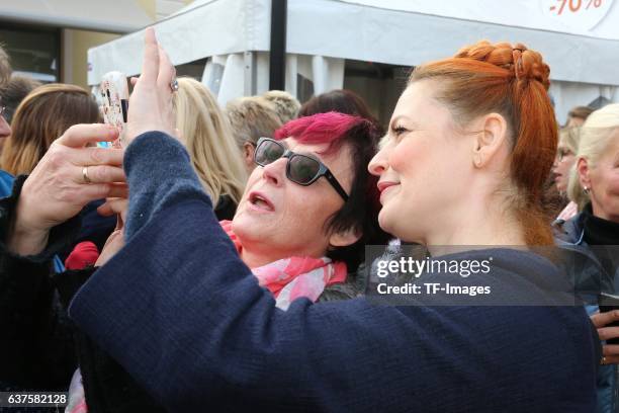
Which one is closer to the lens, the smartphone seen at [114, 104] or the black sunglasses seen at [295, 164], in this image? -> The smartphone is closer.
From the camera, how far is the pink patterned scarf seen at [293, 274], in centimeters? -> It's about 155.3cm away.
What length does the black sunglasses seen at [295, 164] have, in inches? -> Probably 6.5in.
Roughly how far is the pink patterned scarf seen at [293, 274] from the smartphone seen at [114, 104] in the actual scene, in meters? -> I get 0.415m.
